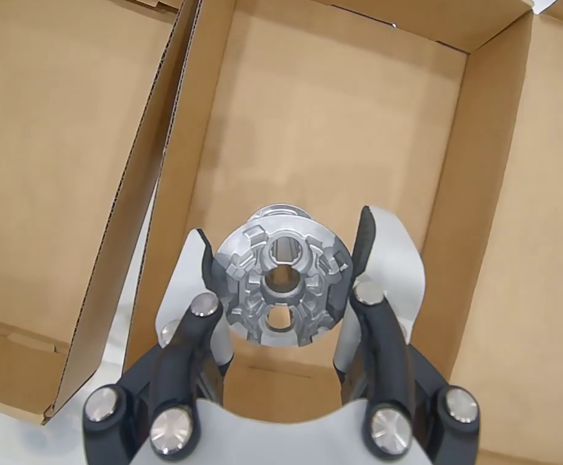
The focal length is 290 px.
how far the grey toothed metal hub at column 280, row 291 from the spot at column 513, row 198
(in meters) Return JSON.
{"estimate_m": 0.170}

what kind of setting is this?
It's a work area with open cardboard boxes sitting on a pale surface.

From where the camera stands, is the grey toothed metal hub at column 280, row 291 or the spot at column 19, row 166 closer? Return JSON.
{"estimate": "grey toothed metal hub at column 280, row 291"}

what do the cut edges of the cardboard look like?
wavy corrugated layers

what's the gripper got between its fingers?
a round grey metal part

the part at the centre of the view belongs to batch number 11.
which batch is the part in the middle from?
batch 11

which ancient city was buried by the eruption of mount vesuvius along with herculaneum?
pompeii

